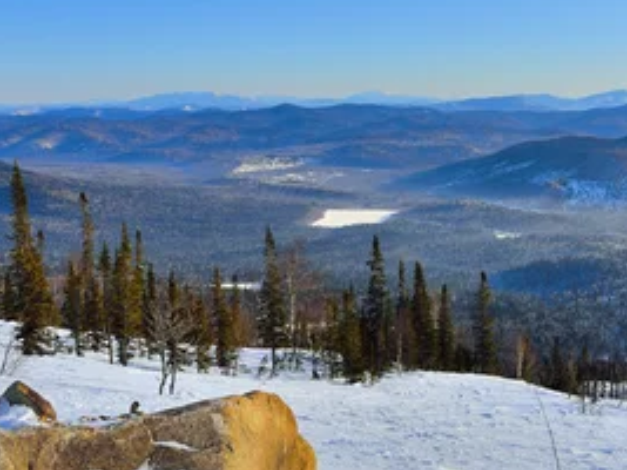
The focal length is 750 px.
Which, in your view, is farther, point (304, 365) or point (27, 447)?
point (304, 365)

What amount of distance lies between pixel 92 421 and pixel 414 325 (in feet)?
176

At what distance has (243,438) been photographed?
641cm

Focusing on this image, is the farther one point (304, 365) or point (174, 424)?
point (304, 365)

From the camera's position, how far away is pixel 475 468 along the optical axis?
11898 millimetres

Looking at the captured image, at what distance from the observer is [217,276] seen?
6025cm

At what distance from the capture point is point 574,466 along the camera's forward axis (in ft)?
41.3

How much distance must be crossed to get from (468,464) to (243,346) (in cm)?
6459

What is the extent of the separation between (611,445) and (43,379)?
14.8 metres

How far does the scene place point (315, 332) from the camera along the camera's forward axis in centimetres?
6544

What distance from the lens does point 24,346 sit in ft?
122

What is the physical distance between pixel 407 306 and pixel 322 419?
44883 millimetres

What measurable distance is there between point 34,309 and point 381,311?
25.5 meters

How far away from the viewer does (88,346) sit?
5241 centimetres

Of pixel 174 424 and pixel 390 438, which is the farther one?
pixel 390 438

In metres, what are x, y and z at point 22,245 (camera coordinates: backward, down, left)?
(-46.41, 0.69, 16.29)

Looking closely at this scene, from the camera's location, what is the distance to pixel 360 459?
1252 centimetres

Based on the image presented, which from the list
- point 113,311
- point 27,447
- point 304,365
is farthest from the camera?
point 304,365

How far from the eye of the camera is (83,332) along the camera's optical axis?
55.5m

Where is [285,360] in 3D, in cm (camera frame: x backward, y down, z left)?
(-5986, 994, 194)

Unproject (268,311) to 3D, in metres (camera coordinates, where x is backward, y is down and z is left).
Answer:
(-57.59, 5.82, 3.07)

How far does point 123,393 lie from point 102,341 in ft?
115

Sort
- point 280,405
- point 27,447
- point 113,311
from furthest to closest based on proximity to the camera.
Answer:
point 113,311
point 280,405
point 27,447
